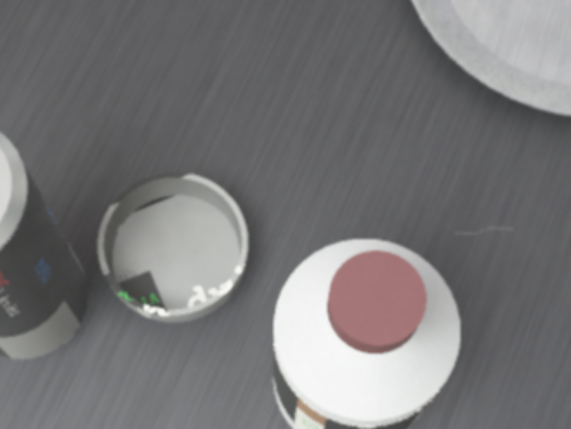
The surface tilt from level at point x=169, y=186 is 84 degrees.
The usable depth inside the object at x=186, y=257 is 0.7 inches.
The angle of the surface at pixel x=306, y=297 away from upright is 36 degrees.
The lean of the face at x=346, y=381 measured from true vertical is 36 degrees.
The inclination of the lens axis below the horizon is 71 degrees.
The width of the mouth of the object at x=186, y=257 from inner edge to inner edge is 2.3 inches.
